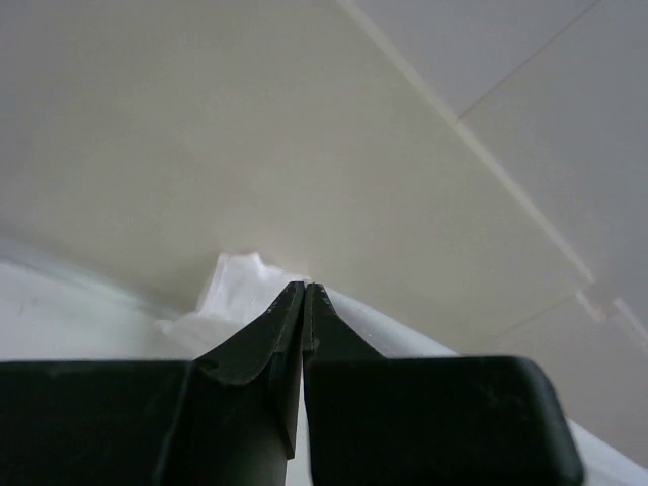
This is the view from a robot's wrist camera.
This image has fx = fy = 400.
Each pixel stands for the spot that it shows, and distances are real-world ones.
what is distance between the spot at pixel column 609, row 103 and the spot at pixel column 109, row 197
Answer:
67.7 centimetres
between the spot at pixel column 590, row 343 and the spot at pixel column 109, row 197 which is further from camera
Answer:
The spot at pixel column 590, row 343
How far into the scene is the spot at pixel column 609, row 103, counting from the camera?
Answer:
52.3 centimetres
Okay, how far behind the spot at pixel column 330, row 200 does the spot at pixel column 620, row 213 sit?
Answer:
8.6 centimetres
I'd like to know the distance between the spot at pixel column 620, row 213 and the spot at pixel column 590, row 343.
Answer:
30.9 centimetres
